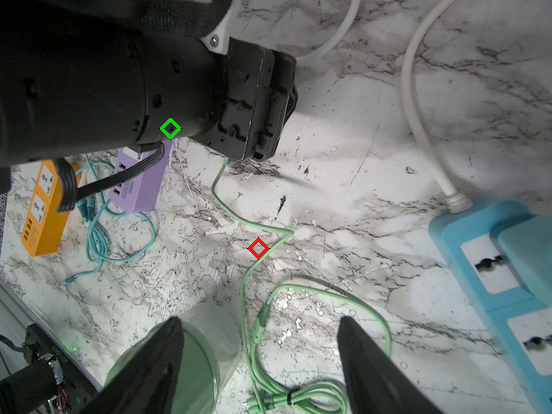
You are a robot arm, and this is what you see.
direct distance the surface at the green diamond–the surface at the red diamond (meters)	0.16
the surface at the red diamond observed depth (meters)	0.25
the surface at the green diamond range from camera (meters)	0.12
